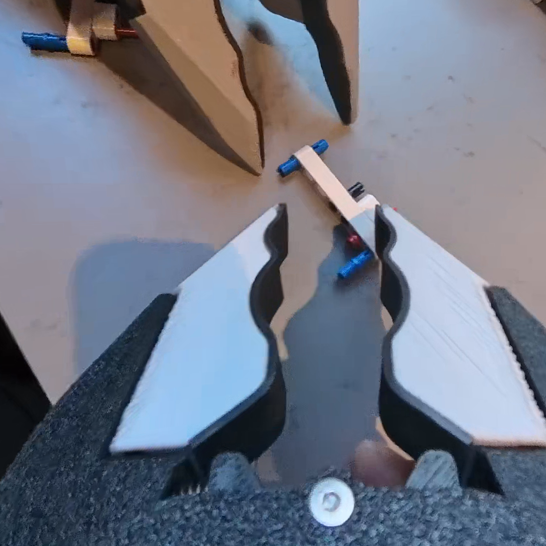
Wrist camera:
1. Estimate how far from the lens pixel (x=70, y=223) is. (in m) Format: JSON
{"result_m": 0.153}
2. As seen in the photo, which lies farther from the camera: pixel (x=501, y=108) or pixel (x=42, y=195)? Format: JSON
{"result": "pixel (x=501, y=108)"}
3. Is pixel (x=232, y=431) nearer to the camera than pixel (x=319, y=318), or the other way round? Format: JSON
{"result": "pixel (x=232, y=431)"}
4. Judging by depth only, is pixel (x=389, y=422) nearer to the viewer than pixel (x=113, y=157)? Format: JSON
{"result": true}
